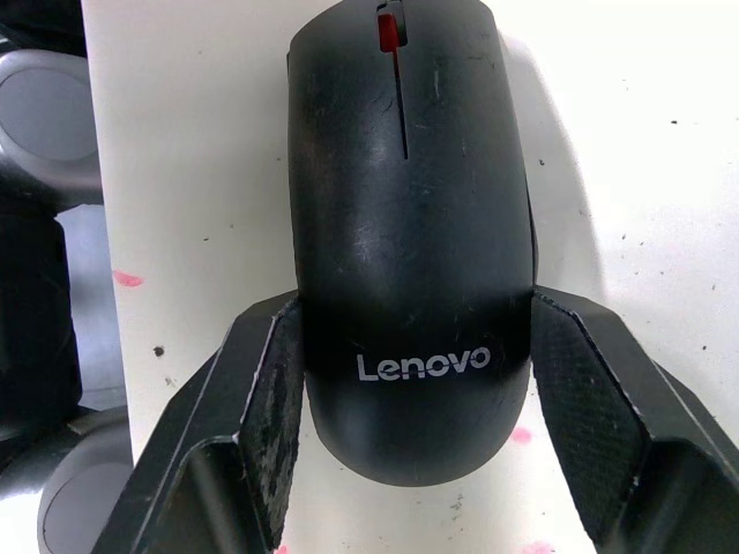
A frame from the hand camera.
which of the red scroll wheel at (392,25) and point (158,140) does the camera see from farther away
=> Point (158,140)
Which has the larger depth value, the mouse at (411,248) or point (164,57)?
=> Point (164,57)
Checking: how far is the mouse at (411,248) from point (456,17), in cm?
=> ~5.2 centimetres
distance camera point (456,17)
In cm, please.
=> ~9.6 centimetres
